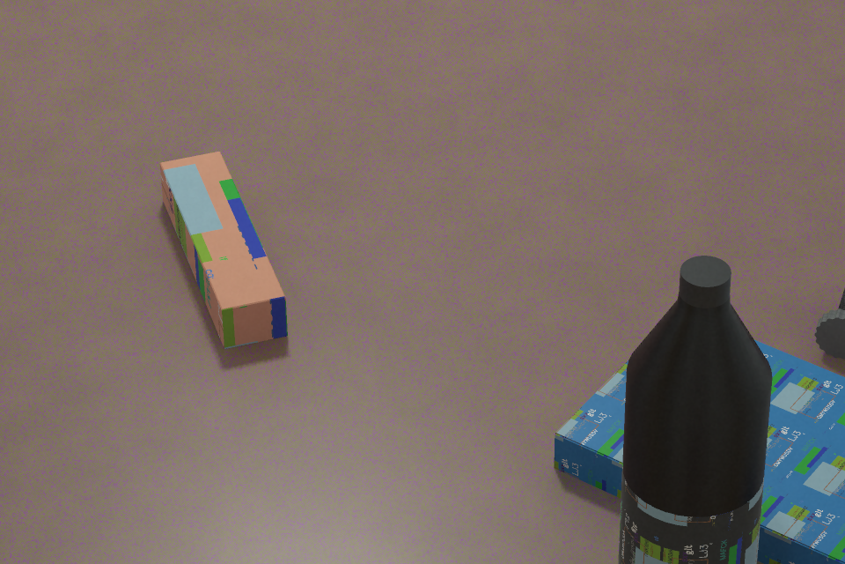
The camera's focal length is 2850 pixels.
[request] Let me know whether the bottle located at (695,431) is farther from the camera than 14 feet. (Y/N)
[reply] N
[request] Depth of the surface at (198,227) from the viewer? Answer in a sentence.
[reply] Measured from the camera, the surface at (198,227) is 7.1 feet away.
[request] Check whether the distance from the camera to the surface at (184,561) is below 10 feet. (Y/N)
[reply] Y
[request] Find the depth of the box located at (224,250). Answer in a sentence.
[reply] In camera coordinates, the box located at (224,250) has a depth of 7.0 feet.
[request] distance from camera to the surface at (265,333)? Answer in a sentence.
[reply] The photo places the surface at (265,333) at a depth of 6.9 feet.
